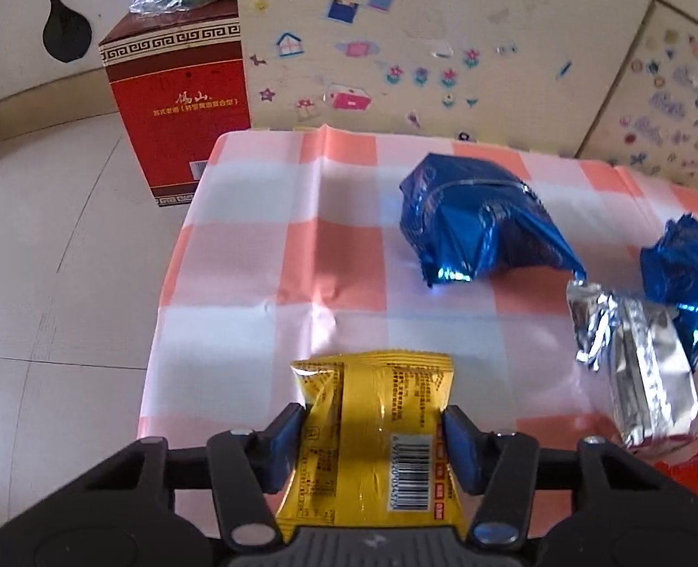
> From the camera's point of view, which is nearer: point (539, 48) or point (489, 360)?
point (489, 360)
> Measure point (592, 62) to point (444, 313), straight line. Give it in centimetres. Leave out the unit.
21.5
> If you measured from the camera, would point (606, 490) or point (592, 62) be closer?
point (606, 490)
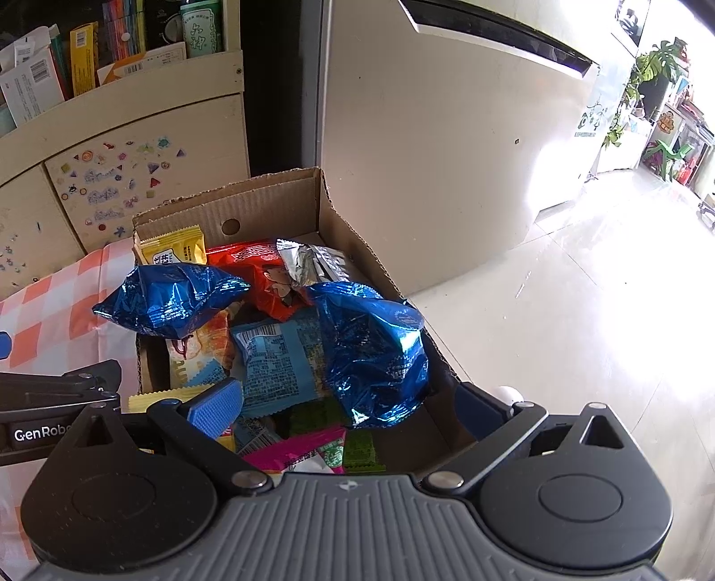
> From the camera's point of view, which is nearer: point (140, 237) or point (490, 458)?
point (490, 458)
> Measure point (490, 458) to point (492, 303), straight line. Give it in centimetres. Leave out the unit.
72.7
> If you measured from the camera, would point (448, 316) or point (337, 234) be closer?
point (337, 234)
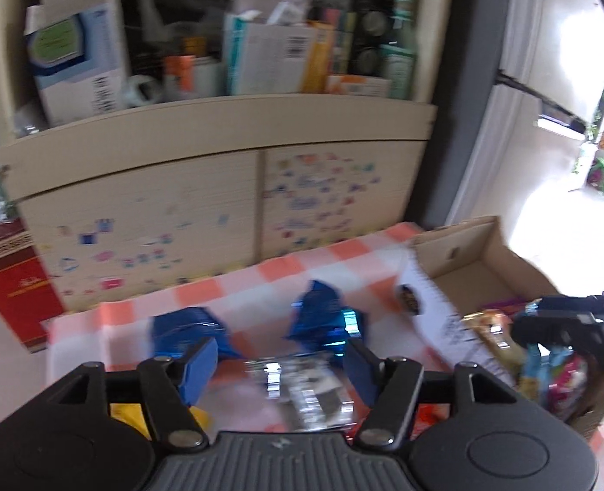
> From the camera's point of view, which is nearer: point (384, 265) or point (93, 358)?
point (93, 358)
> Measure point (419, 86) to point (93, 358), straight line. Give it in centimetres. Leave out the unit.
54.6
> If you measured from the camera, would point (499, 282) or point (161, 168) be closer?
point (161, 168)
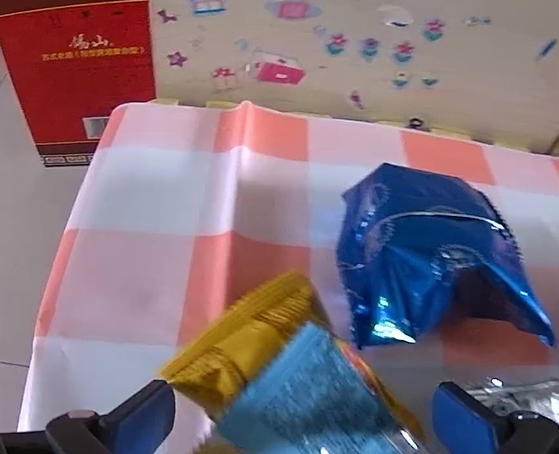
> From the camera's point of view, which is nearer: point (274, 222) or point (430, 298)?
point (430, 298)
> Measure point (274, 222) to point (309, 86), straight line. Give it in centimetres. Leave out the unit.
9.8
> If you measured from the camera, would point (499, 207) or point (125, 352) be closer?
point (125, 352)
